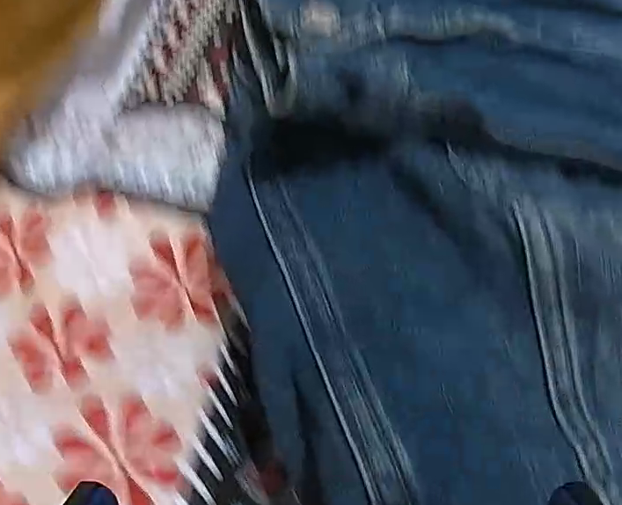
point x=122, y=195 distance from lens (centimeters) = 20.0
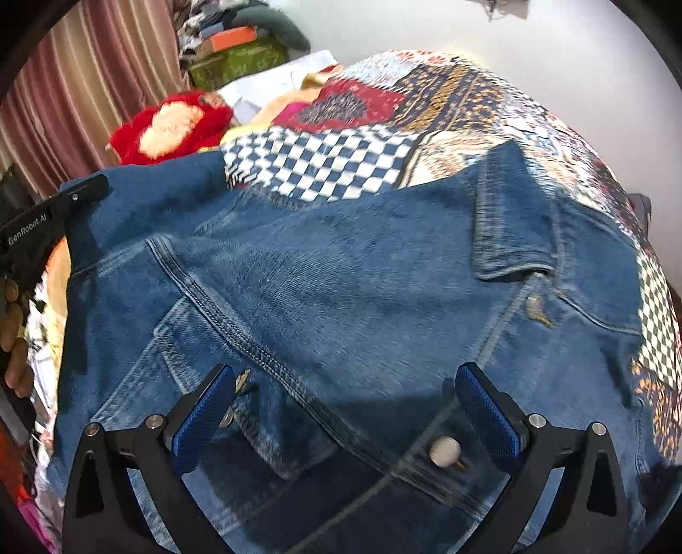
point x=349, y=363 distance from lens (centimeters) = 14.4
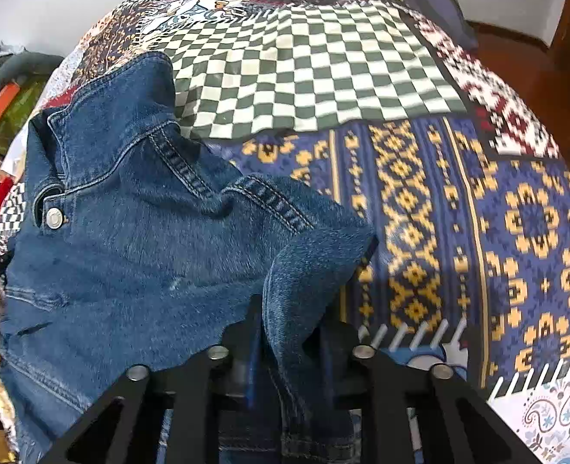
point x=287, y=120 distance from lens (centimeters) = 16.4
